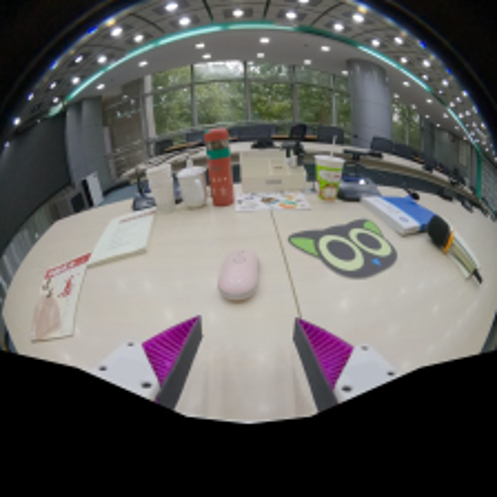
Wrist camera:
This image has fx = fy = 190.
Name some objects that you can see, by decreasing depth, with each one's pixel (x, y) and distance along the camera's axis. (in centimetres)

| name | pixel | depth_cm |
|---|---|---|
| beige box | [260, 171] | 62.3 |
| sticker sheet | [280, 200] | 55.8 |
| red bottle | [220, 171] | 48.9 |
| white mug | [191, 180] | 48.7 |
| white cup | [160, 180] | 48.3 |
| green paper cup | [327, 167] | 46.6 |
| cat face mouse pad | [356, 249] | 34.9 |
| pink computer mouse | [240, 269] | 28.6 |

